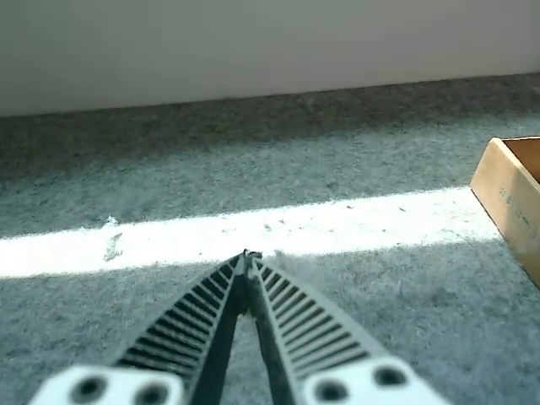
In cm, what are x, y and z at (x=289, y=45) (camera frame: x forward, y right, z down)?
(42.4, 2.2, -17.5)

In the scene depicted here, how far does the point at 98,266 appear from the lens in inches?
10.83

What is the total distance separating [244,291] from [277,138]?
0.29 meters

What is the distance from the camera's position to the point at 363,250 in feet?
0.92

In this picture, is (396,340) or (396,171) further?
(396,171)

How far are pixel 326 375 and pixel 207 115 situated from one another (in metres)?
0.39

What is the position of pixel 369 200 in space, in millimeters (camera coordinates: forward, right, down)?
(321, 84, -2)

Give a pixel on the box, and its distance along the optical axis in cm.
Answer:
(510, 198), 27.7 cm

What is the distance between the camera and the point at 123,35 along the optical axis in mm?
394

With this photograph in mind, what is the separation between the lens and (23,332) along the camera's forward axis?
0.24 m

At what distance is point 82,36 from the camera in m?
0.39

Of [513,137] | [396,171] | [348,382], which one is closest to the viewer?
[348,382]

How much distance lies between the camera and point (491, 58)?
1.538 feet

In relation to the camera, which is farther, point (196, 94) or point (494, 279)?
point (196, 94)

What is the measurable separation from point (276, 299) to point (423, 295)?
181 mm

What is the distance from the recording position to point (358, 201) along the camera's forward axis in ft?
1.05

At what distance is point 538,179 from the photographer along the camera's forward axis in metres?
0.33

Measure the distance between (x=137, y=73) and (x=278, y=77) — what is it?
15.8cm
